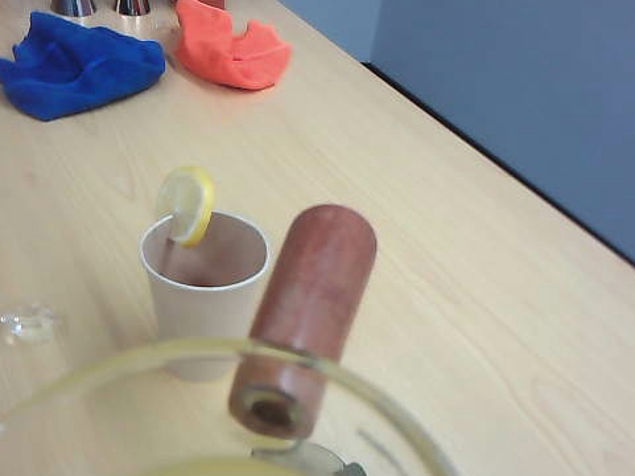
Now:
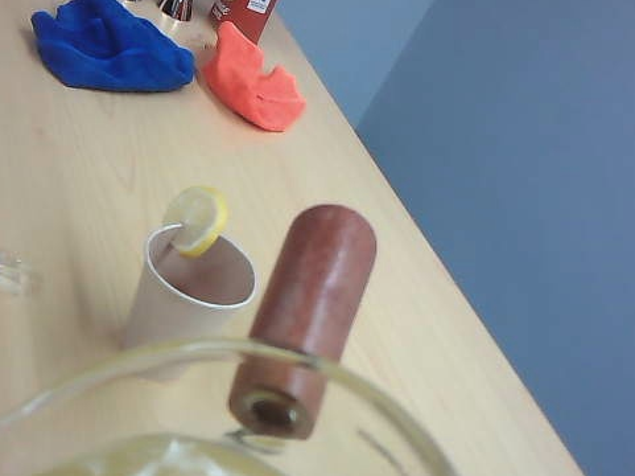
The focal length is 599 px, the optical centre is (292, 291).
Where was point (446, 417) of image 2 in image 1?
[536, 318]
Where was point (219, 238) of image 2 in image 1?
[217, 215]
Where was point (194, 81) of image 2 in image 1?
[169, 68]
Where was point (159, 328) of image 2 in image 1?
[185, 328]
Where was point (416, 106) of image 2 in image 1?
[422, 10]
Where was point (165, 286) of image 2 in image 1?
[174, 285]
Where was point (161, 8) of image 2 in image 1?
[118, 11]
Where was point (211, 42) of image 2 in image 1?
[175, 24]
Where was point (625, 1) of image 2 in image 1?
out of view
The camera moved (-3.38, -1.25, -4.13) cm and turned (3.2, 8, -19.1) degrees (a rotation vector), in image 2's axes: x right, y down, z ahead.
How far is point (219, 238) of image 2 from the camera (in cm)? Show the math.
Match in image 1: (217, 215)
Lens distortion: small
Corrected for the turn = (217, 215) rotated by (-3.2, -8, 19.1) degrees = (157, 212)
Disparity in x = 157 − 219 = -62 px
Pixels from centre = 157 − 292 = -135 px
Depth = (focal length × move right − pixels from centre × move ahead) / disparity = (599 × (-3.38) − (-135) × (-4.13)) / (-62) = (-2024.62 − 557.55) / (-62) = -2582.17 / (-62) = 41.6 cm
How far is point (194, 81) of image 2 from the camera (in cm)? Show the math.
Match in image 1: (169, 68)
Lens distortion: small
Corrected for the turn = (169, 68) rotated by (-3.2, -8, 19.1) degrees = (160, 57)
Disparity in x = 160 − 194 = -34 px
Pixels from centre = 160 − 292 = -132 px
Depth = (focal length × move right − pixels from centre × move ahead) / disparity = (599 × (-3.38) − (-132) × (-4.13)) / (-34) = (-2024.62 − 545.16) / (-34) = -2569.78 / (-34) = 75.6 cm
